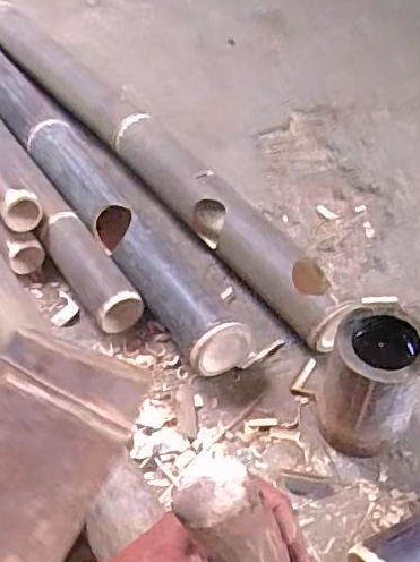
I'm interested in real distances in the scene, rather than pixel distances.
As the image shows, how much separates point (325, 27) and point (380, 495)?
100.8 cm

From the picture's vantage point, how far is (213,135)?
46.27 inches

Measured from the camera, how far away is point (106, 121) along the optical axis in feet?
3.450

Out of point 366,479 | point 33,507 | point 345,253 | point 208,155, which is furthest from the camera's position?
point 208,155

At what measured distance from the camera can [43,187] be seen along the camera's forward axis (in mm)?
950

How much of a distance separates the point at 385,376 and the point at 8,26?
930mm

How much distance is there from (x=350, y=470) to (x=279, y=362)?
158 millimetres

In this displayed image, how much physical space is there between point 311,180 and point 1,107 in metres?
0.538

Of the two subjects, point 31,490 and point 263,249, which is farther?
point 263,249

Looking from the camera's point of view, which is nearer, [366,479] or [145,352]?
[366,479]

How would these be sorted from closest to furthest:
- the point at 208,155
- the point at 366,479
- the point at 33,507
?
the point at 33,507
the point at 366,479
the point at 208,155

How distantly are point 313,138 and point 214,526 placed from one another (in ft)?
2.907

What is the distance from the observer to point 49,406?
0.252m

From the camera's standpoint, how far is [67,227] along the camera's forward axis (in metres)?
0.861

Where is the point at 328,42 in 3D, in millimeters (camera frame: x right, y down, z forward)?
(235, -470, 1335)

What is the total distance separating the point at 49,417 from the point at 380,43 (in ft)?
4.448

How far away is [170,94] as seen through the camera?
1.253 meters

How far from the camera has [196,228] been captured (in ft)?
3.098

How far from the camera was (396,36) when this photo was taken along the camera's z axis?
147.5 centimetres

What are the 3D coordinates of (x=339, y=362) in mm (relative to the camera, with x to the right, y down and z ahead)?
(128, 81, 636)

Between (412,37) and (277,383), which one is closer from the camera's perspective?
(277,383)

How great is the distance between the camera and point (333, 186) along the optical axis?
40.55 inches

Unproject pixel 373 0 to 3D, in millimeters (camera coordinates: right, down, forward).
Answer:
(353, -605, 1476)
